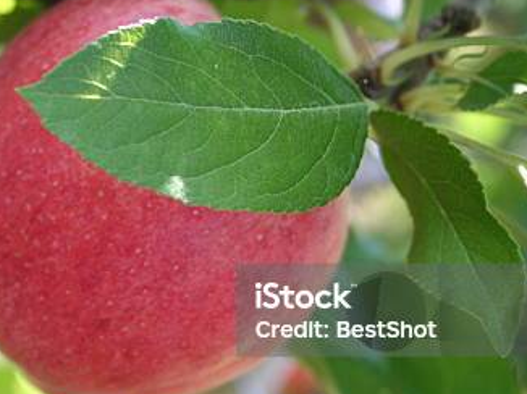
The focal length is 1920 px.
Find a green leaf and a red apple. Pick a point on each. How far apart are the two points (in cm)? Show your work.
Green leaf: pixel (209, 113), depth ≈ 32.8 cm
Red apple: pixel (101, 233), depth ≈ 36.6 cm
Gap in the image plane ≈ 2.9 cm
Depth gap = 36.6 - 32.8 = 3.8 cm
Total distance = sqrt(gap in the image plane^2 + depth gap^2) = sqrt(2.9^2 + 3.8^2) = 4.8 cm
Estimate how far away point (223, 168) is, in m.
0.328
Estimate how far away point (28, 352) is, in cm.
38.7
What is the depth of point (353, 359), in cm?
48.6
